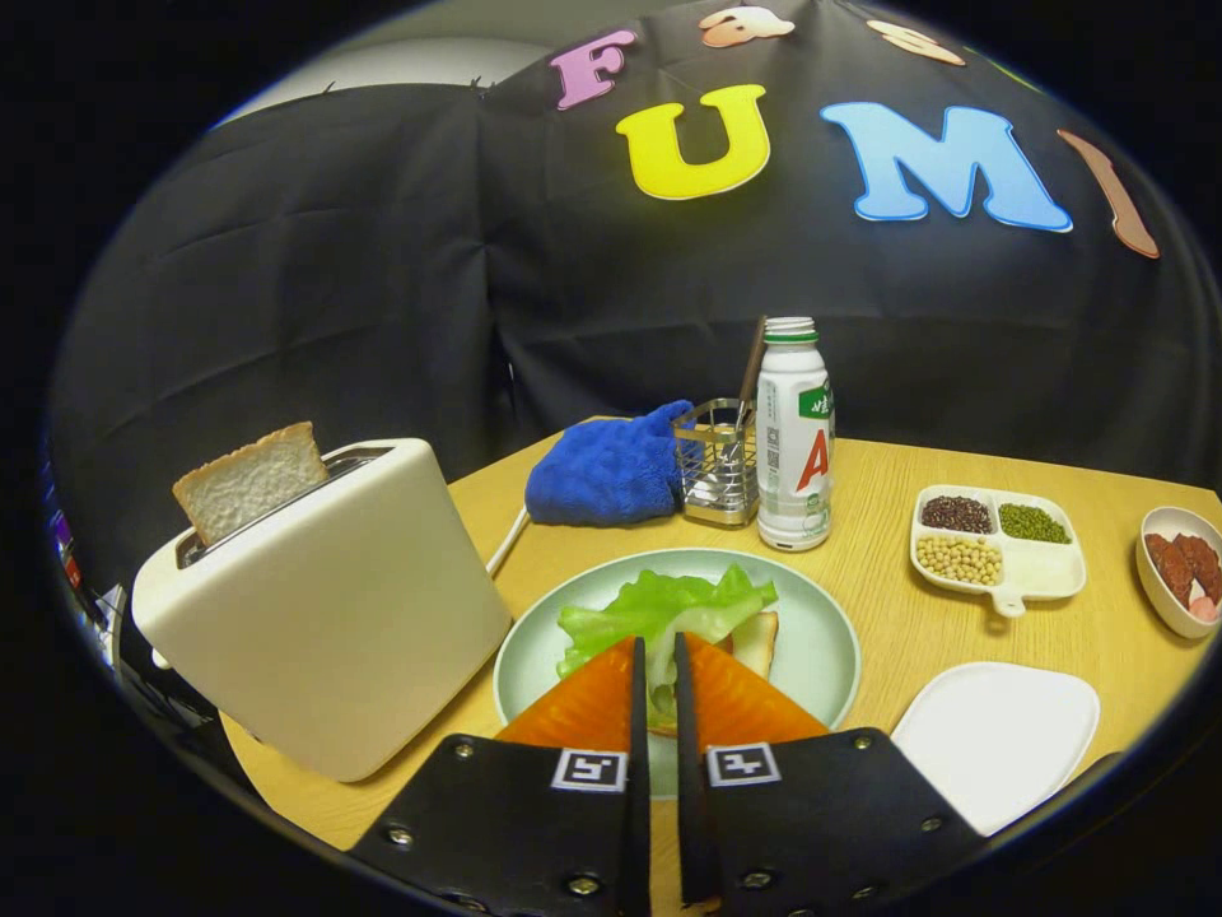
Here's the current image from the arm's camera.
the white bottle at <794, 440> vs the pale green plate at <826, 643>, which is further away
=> the white bottle
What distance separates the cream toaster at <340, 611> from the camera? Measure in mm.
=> around 146 mm
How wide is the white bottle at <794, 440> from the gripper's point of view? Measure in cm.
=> around 5.9 cm
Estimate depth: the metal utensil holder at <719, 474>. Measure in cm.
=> around 38.3 cm
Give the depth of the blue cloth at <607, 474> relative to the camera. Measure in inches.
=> around 16.7 in
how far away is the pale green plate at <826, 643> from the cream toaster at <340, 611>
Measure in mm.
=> around 261 mm
